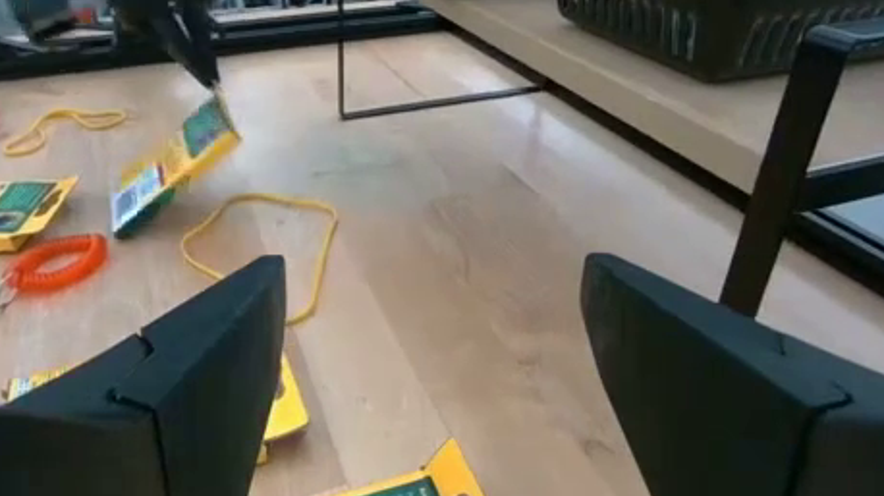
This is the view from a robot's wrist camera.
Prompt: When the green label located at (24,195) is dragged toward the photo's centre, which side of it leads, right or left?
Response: right

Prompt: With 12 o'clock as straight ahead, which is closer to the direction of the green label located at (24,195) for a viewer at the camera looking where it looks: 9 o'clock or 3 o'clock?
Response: 9 o'clock

